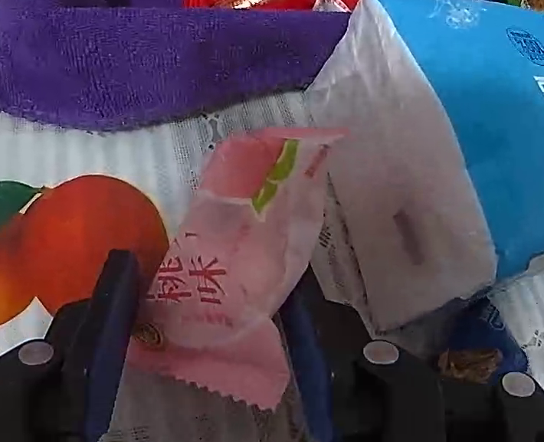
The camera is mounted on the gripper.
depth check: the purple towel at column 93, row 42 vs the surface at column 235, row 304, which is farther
The purple towel at column 93, row 42.
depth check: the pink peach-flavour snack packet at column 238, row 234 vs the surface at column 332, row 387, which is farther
The pink peach-flavour snack packet at column 238, row 234.
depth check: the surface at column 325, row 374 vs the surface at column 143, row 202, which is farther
The surface at column 143, row 202.
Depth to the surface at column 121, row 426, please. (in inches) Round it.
4 in.
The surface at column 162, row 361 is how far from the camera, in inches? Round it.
4 in.
